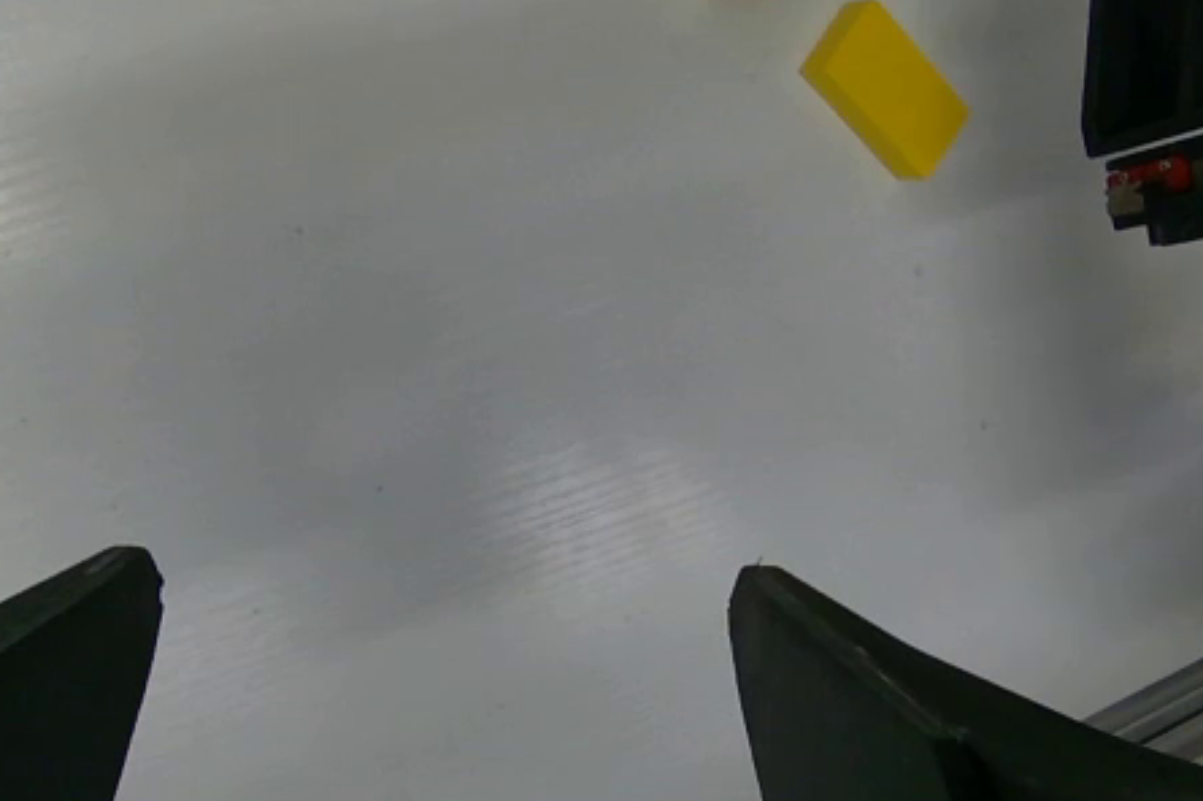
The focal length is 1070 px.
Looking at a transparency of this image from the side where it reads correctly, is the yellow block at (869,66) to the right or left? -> right
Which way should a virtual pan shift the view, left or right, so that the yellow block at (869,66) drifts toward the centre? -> right
